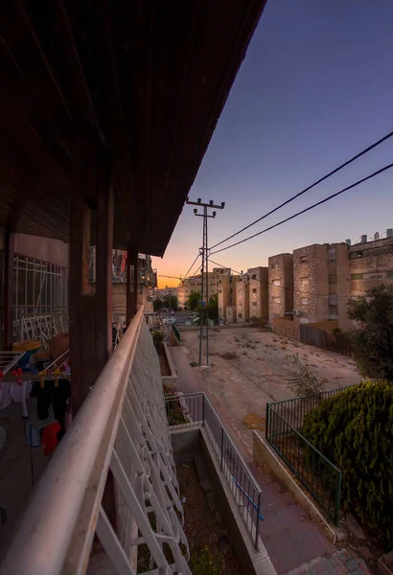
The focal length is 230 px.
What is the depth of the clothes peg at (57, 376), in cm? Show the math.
Opposite edges: (56, 367), (57, 386)
Real size: about 22.0 cm
Size in pixels = sqrt((57 - 56)^2 + (386 - 367)^2) = 19 px
Distance from the camera = focal length * real size / size in pixels = 230 * 22.0 / 19 = 266.3 cm
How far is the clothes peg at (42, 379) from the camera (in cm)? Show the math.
Opposite edges: (42, 370), (42, 388)
Real size: about 20.2 cm
Size in pixels = 388 - 370 = 18 px
Distance from the camera = focal length * real size / size in pixels = 230 * 20.2 / 18 = 258.1 cm
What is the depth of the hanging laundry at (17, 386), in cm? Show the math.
Opposite edges: (20, 368), (15, 402)
Real size: about 38.0 cm
Size in pixels = sqrt((20 - 15)^2 + (402 - 368)^2) = 34 px
Distance from the camera = focal length * real size / size in pixels = 230 * 38.0 / 34 = 257.1 cm
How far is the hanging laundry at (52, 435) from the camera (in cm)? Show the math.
Opposite edges: (55, 420), (47, 455)
Real size: about 40.2 cm
Size in pixels = sqrt((55 - 47)^2 + (455 - 420)^2) = 36 px
Distance from the camera = focal length * real size / size in pixels = 230 * 40.2 / 36 = 256.8 cm
